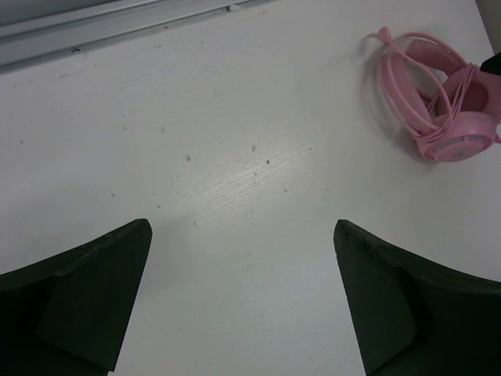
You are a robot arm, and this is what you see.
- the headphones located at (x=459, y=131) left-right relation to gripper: right
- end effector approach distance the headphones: 256 millimeters
